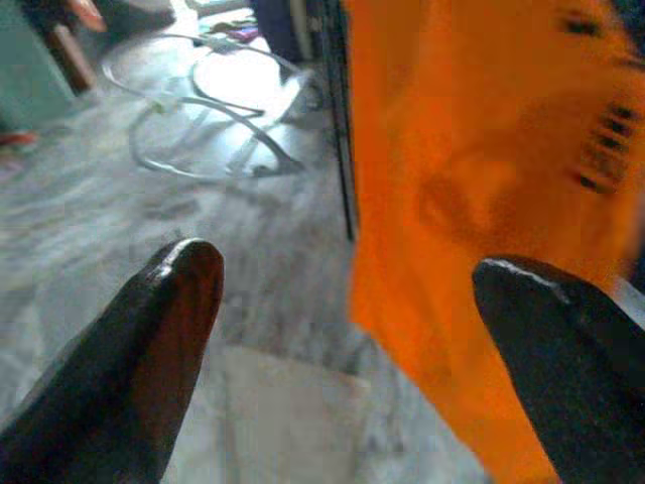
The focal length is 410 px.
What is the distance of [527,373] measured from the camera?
0.08m

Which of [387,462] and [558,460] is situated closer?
[558,460]

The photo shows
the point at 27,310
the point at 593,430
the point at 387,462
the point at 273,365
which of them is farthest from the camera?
the point at 27,310

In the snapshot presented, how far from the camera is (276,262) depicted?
1005 millimetres

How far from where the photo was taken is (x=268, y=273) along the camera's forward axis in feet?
3.24

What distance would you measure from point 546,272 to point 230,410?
0.81 meters

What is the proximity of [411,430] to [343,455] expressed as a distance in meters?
0.13

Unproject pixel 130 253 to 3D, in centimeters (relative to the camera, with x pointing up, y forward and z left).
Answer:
(-3.6, 110.2, 53.1)

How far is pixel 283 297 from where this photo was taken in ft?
3.07

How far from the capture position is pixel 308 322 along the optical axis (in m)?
0.89

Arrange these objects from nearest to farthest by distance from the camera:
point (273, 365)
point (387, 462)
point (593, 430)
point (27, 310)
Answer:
1. point (593, 430)
2. point (387, 462)
3. point (273, 365)
4. point (27, 310)

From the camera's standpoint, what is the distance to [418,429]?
0.72m

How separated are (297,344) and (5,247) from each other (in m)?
0.97

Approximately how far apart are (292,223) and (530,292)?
3.340 feet

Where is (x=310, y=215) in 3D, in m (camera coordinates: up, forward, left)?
(0.067, 1.095, 0.041)

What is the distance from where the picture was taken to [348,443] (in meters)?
0.72

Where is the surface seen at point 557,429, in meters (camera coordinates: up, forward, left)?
(-0.032, 0.069, -0.039)

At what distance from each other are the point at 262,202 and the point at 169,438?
1.11 metres

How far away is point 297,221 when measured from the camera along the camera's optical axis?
1.09 meters

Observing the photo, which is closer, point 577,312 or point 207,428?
point 577,312

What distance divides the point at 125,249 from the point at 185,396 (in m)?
1.16

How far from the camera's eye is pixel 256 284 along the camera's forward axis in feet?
3.18

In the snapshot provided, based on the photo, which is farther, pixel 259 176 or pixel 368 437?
pixel 259 176
